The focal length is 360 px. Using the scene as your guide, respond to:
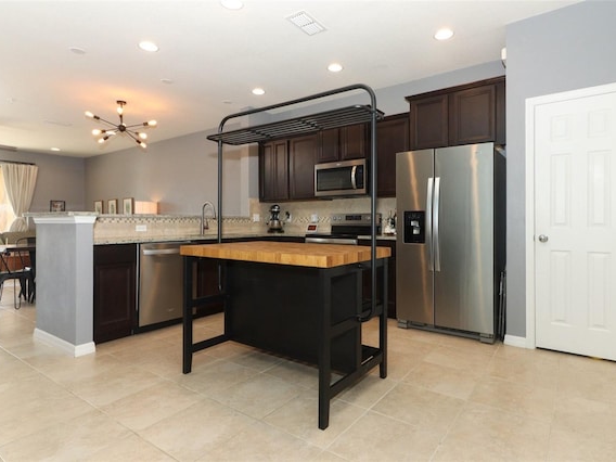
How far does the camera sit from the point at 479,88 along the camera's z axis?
11.4 feet

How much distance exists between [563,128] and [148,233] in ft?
12.9

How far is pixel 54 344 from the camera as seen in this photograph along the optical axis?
126 inches

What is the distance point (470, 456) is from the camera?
5.33ft

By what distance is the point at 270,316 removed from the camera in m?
2.68

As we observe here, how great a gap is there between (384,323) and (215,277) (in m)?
2.37

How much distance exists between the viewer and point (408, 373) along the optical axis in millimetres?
2542

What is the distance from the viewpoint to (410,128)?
389 cm

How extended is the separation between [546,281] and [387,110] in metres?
2.77

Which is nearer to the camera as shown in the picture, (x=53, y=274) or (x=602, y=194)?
(x=602, y=194)

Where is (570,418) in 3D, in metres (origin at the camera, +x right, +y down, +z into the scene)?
(1.42, 1.01, 1.92)

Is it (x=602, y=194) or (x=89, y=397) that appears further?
(x=602, y=194)

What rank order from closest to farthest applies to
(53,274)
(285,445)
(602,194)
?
(285,445)
(602,194)
(53,274)

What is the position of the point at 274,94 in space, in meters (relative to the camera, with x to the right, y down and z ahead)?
(-0.44, -1.84, 4.88)

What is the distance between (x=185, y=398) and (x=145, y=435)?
0.39 metres

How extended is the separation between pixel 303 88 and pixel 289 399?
3.74 m

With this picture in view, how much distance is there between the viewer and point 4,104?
207 inches

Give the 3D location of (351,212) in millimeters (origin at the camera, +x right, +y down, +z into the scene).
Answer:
(614, -265, 5006)

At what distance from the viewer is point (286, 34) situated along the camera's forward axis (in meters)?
3.25

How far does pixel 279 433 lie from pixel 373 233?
1.18m

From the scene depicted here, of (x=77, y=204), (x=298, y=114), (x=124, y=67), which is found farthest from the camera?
(x=77, y=204)

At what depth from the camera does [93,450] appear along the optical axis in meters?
1.71
